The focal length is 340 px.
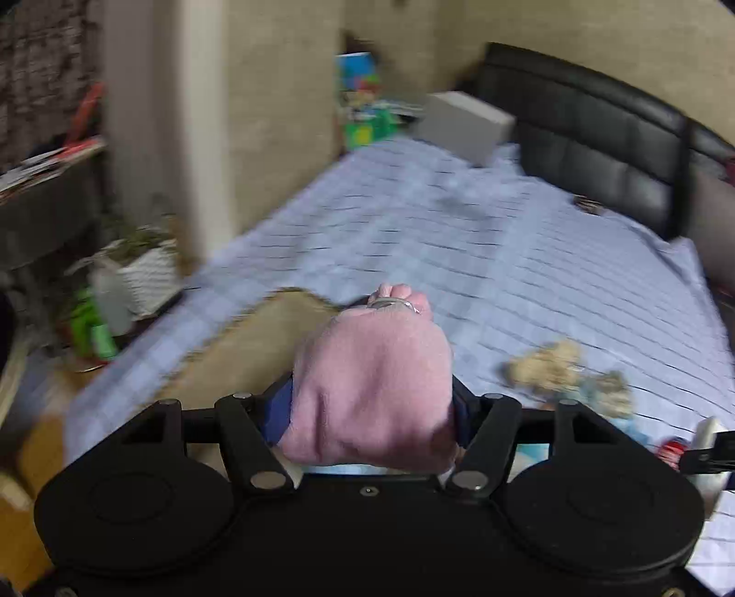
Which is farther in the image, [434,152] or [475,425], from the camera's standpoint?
[434,152]

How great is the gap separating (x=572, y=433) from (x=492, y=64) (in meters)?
1.36

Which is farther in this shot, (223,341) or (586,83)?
(586,83)

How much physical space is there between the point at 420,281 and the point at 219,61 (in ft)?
1.40

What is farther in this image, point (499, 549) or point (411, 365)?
point (411, 365)

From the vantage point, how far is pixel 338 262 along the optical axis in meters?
0.46

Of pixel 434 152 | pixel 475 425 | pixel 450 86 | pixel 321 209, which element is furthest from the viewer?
pixel 450 86

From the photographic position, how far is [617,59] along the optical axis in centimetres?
82.2

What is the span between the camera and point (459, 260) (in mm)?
475

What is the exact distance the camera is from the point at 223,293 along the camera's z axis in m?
0.36

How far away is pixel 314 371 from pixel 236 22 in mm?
519

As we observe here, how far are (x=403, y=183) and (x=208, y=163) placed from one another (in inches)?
15.73

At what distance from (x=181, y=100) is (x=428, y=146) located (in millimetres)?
554

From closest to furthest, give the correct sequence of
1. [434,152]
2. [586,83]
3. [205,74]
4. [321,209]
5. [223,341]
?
[223,341] → [205,74] → [321,209] → [434,152] → [586,83]

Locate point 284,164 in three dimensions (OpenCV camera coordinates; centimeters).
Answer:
(-16.5, -25.7, 60.9)

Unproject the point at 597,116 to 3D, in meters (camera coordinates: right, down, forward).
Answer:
(0.798, -0.641, 0.888)

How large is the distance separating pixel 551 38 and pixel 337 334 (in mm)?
1465

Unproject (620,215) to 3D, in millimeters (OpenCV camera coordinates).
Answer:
(823, -274, 893)

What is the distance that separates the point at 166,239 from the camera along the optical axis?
541 mm

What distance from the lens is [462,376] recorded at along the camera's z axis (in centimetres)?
36.7

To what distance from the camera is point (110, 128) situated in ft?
1.70

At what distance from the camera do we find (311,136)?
2.112ft

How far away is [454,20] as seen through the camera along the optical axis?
1.02 meters
